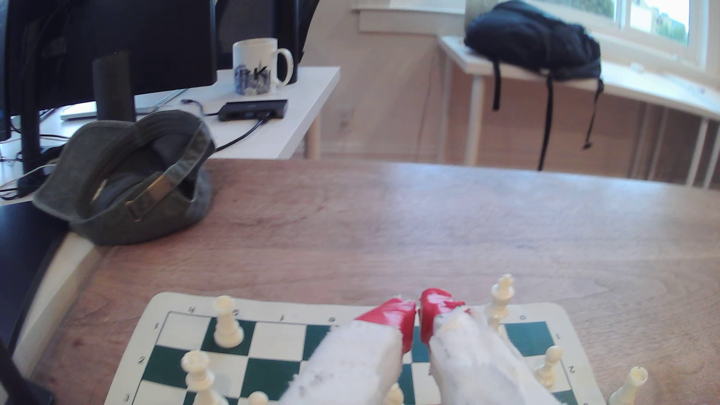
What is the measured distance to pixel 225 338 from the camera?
0.609 feet

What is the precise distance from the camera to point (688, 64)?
3.675 feet
